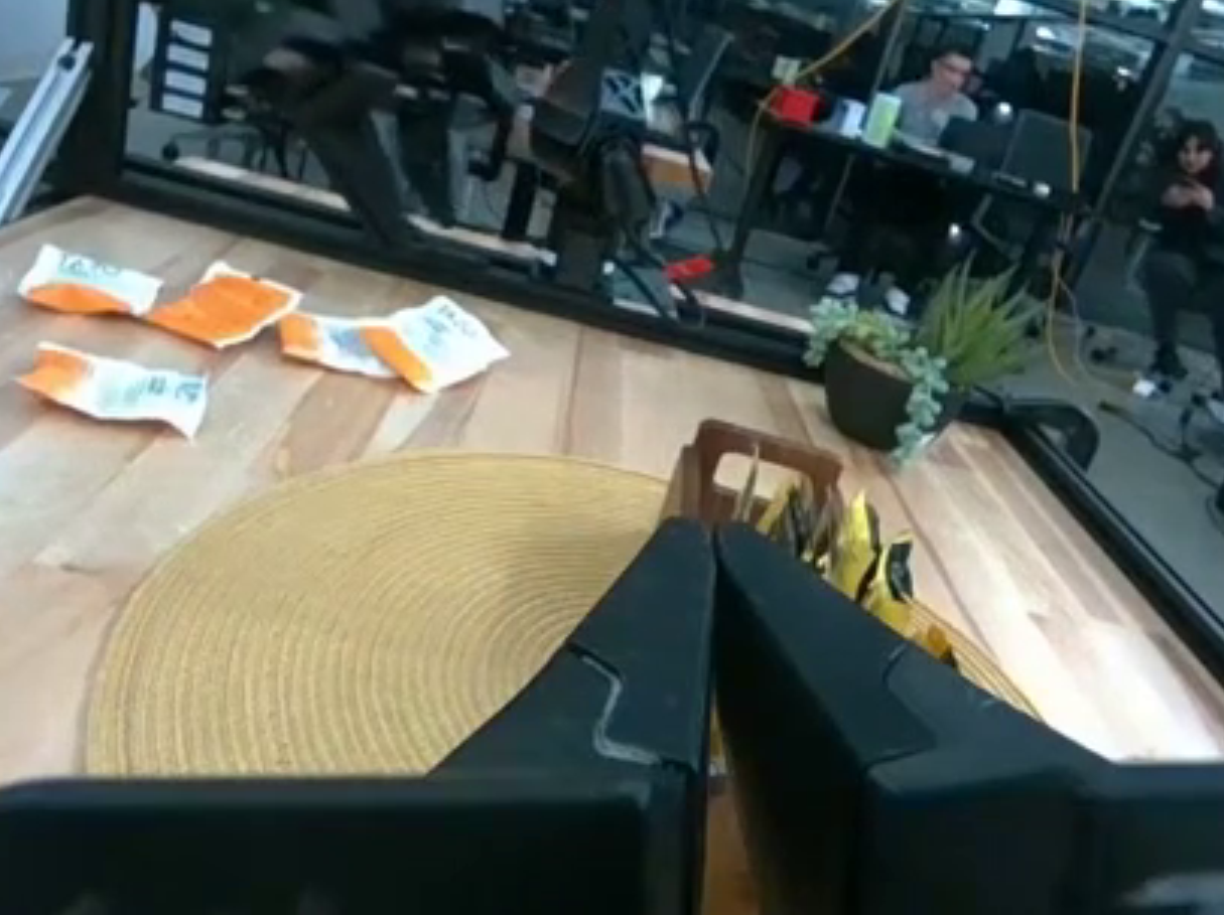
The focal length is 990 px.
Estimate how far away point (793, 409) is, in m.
0.698
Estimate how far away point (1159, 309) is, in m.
3.742
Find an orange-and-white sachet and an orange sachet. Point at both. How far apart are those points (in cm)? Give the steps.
Orange-and-white sachet: pixel (110, 391), depth ~ 46.0 cm
Orange sachet: pixel (237, 303), depth ~ 57.4 cm
Gap in the image plane ~ 5.5 cm
Depth gap = 57.4 - 46.0 = 11.4 cm
Total distance = sqrt(gap in the image plane**2 + depth gap**2) = sqrt(5.5**2 + 11.4**2) = 12.7 cm
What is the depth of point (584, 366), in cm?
66.2
